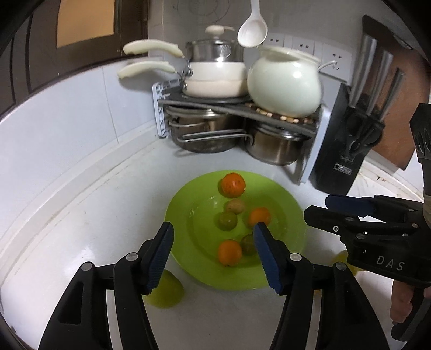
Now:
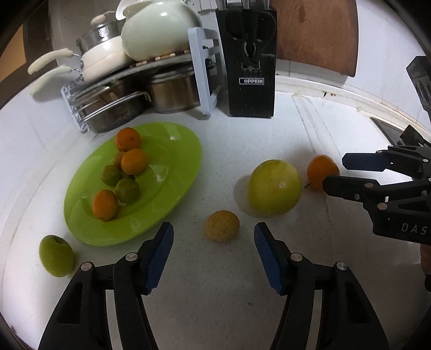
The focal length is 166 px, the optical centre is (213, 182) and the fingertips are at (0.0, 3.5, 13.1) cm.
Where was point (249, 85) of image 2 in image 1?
[340, 172]
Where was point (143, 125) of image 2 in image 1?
[249, 172]
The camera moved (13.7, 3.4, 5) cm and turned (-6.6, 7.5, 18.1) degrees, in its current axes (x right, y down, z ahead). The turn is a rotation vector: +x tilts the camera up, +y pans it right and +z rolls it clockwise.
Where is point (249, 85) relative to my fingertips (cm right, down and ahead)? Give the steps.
In image 1: (340, 172)
Lens distortion: too large to triangulate
Estimated depth ≈ 23.6 cm
Right of the camera ≈ 5.9 cm
Down from the camera ≈ -16.0 cm
From the fingertips = (right, down, depth) - fingertips = (5.9, -16.0, 23.6) - (0.0, 3.5, 13.1) = (5.9, -19.5, 10.5) cm
Would the fingertips close on that exact spot? no
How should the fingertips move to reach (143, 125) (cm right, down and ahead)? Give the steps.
In image 1: (249, 172)
Lens distortion: too large to triangulate
Estimated depth ≈ 26.5 cm
Right of the camera ≈ -12.5 cm
Down from the camera ≈ -10.1 cm
From the fingertips = (right, down, depth) - fingertips = (-12.5, -10.1, 26.5) - (0.0, 3.5, 13.1) = (-12.5, -13.6, 13.4) cm
Would the fingertips close on that exact spot? no
